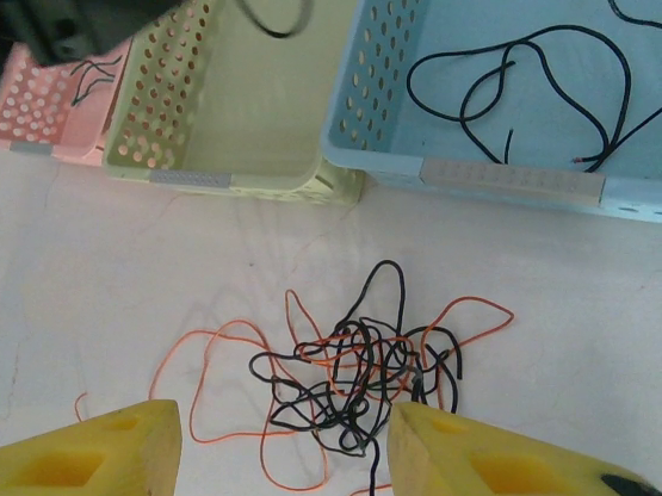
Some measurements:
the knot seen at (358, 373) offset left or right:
right 5.1 cm
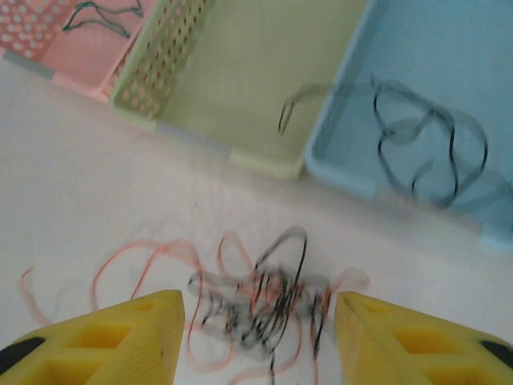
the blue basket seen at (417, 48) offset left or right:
right 17.6 cm
